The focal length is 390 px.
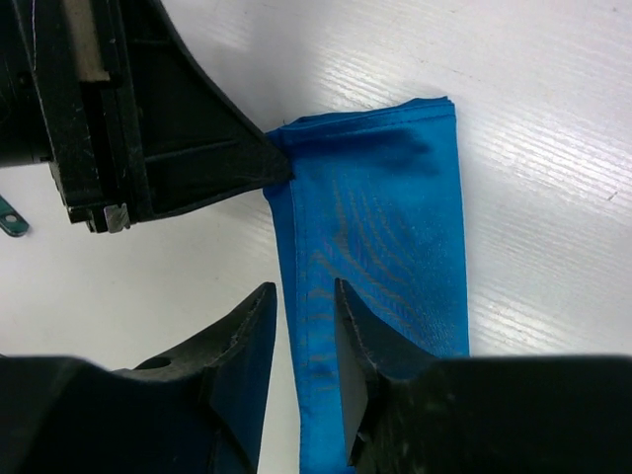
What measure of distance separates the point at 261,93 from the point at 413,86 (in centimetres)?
8.3

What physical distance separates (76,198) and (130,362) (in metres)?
0.199

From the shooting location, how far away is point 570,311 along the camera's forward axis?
20.3cm

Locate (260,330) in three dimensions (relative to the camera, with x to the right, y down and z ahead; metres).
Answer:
(-0.016, 0.024, 0.105)

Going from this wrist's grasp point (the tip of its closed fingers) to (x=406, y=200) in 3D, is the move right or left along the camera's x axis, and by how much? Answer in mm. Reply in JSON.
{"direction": "right", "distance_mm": 51}

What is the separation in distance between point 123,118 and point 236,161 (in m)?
0.058

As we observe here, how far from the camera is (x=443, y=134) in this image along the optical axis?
191mm

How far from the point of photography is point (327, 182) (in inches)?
8.35

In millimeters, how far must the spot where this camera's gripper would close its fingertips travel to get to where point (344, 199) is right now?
77

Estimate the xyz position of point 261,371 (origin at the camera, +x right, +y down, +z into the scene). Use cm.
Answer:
(-1.6, 3.6, 10.7)

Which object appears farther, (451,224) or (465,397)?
(451,224)

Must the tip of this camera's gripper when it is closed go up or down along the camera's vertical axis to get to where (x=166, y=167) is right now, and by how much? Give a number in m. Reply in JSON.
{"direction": "up", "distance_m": 0.048}

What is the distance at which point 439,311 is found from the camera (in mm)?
211

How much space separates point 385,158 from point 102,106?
0.130 metres

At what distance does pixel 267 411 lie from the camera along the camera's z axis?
26.4 cm

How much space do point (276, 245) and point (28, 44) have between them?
149 millimetres

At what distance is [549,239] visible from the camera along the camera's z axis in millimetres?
198

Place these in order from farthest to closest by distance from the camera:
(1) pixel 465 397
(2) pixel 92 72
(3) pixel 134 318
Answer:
(3) pixel 134 318
(2) pixel 92 72
(1) pixel 465 397

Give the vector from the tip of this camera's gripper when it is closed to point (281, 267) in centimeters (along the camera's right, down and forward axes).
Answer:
(-1.6, -0.3, 8.2)

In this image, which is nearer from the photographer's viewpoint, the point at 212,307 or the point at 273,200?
the point at 273,200

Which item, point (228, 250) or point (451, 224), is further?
point (228, 250)

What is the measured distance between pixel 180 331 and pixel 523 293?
0.705 feet

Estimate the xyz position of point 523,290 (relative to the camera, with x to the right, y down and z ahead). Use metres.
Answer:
(0.109, 0.027, 0.206)

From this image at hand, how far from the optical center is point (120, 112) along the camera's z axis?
0.124 metres

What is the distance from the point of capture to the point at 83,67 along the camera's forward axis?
0.112m

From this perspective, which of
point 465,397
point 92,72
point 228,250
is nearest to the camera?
point 465,397

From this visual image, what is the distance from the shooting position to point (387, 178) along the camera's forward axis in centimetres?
20.4
